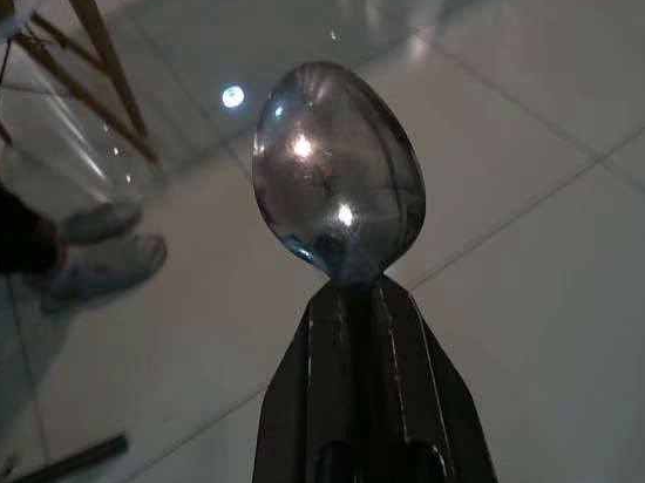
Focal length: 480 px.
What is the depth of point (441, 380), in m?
0.07
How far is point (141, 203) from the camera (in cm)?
108.0
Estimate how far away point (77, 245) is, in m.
0.98
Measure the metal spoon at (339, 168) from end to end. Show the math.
Actual span ≈ 4.0 cm
Endpoints: (270, 228), (397, 120)
Apparent span = √((397 − 270)² + (228 − 120)²) = 167 px
